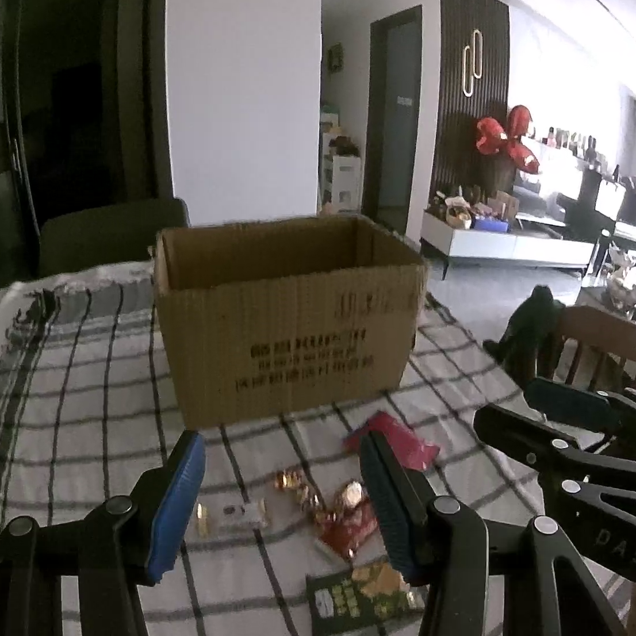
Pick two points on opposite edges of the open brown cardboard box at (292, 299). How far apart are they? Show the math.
Physical size ≈ 20.5 cm
Opposite edges: (284, 218), (304, 410)
Size in pixels = sqrt((304 - 284)^2 + (410 - 218)^2) = 193 px
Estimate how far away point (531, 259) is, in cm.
225.4
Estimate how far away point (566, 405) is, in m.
0.14
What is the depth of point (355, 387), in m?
0.35
